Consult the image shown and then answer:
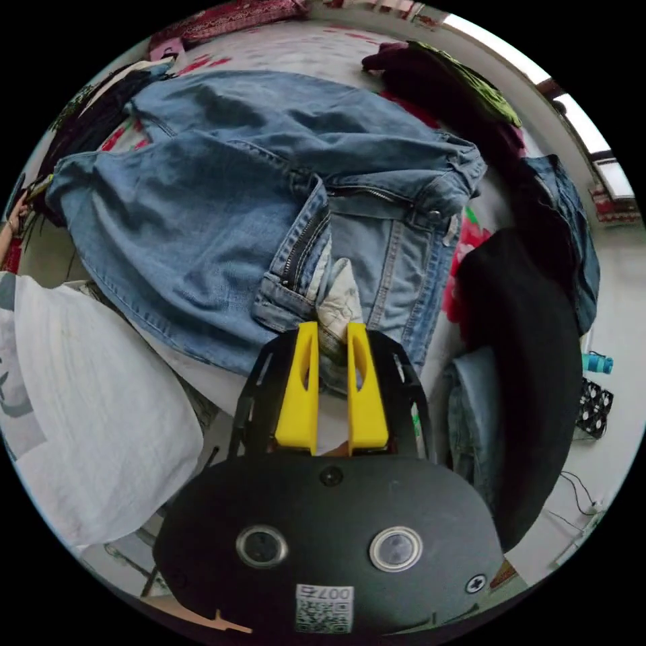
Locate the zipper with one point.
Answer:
[303,242]

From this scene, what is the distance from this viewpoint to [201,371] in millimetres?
175

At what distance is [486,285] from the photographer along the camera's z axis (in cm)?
16.9

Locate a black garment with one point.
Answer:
(525, 350)

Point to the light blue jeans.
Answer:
(222,202)
